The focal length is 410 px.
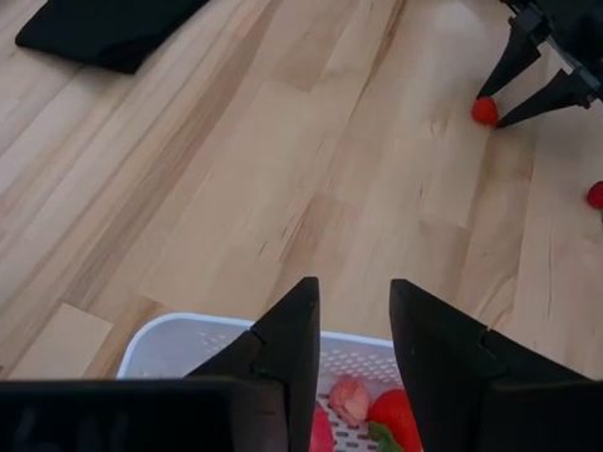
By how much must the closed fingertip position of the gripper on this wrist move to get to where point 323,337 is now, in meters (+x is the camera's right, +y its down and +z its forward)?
(-0.003, 0.038, 0.103)

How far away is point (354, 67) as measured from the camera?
0.431 meters

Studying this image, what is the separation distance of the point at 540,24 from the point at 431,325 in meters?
0.401

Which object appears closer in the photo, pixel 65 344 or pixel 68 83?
pixel 65 344

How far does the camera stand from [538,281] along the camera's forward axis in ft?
1.093

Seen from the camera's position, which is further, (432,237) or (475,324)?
(432,237)

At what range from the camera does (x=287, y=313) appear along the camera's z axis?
83 millimetres

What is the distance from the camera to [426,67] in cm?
44.2

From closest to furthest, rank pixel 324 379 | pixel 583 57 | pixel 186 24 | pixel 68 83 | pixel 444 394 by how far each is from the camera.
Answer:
pixel 444 394
pixel 324 379
pixel 583 57
pixel 68 83
pixel 186 24

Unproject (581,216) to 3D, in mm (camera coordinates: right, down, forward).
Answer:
(262, -9, 367)

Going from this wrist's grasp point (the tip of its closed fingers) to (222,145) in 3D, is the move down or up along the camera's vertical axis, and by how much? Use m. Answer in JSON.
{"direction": "up", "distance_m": 0.093}

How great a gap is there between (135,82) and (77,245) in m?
0.173

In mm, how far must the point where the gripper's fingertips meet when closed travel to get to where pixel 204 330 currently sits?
136

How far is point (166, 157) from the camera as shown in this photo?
0.361 metres

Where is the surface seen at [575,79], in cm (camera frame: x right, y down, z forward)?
(23.8, -12.7, 34.1)

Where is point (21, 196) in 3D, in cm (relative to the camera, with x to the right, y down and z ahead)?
(-22.4, -2.4, 33.3)

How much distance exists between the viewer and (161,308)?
0.301 metres

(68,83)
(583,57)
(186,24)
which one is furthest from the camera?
(186,24)

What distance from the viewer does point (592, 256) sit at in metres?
0.348

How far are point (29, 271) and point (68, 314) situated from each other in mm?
47

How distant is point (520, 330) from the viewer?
12.30 inches

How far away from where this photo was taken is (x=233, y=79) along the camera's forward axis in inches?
16.11

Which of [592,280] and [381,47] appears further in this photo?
[381,47]

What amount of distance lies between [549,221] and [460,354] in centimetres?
36.0

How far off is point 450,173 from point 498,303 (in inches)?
4.97

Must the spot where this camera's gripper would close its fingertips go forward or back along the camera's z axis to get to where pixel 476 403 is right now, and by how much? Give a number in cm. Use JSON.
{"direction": "back", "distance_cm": 5.0}

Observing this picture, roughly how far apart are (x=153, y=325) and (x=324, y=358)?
0.096 meters
